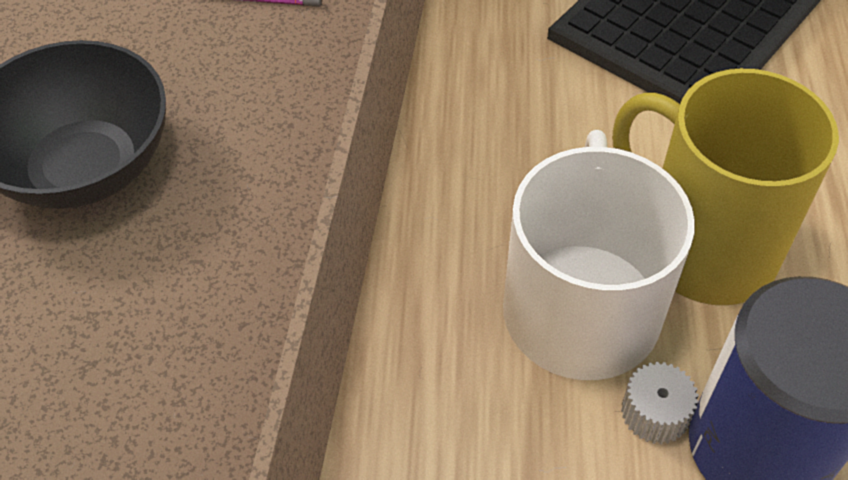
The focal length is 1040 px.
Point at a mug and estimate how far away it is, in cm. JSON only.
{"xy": [750, 145], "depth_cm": 59.3}
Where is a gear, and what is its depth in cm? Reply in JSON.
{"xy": [659, 403], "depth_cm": 53.2}
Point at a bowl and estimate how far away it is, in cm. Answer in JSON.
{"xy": [76, 122], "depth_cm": 66.8}
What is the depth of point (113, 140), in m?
0.660
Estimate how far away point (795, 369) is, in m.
0.444
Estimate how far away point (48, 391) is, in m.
0.560
